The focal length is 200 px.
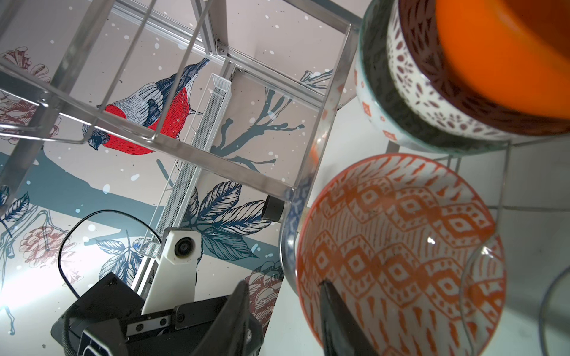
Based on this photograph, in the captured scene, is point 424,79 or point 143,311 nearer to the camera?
point 424,79

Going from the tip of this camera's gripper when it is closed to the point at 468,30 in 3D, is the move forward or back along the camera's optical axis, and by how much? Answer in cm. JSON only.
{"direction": "back", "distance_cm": 1.9}

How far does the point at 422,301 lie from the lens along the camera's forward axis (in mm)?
137

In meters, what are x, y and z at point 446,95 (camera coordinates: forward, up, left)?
(0.091, 0.034, -0.074)

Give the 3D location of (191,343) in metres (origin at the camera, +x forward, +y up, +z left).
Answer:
(0.205, -0.162, 0.096)

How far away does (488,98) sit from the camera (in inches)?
3.42

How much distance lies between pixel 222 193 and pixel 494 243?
58.5cm

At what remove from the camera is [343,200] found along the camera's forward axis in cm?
14.9

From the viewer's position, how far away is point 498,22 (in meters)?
0.065

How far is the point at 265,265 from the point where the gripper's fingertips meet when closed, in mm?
576

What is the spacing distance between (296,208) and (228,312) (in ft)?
0.316

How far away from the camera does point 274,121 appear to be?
647mm

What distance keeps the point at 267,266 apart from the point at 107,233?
0.457 metres

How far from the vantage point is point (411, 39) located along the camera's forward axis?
0.313ft

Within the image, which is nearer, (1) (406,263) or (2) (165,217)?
(1) (406,263)

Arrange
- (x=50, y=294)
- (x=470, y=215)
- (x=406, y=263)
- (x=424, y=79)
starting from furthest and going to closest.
(x=50, y=294) > (x=406, y=263) > (x=470, y=215) > (x=424, y=79)

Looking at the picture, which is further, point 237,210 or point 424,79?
point 237,210

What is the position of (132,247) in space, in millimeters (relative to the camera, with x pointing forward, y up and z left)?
(559, -191, 426)

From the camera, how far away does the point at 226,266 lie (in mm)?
605

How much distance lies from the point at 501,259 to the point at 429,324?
55 mm

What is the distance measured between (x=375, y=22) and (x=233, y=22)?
0.497 meters

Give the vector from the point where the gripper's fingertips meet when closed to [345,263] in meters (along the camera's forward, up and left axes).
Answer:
(0.058, -0.012, -0.047)

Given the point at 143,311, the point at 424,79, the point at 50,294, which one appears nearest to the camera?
the point at 424,79

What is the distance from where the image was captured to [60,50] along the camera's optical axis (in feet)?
1.759

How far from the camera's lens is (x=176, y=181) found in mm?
544

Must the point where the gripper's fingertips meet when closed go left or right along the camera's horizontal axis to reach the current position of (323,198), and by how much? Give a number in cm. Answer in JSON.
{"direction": "right", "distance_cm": 2.5}

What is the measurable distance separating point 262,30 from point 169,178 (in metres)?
0.453
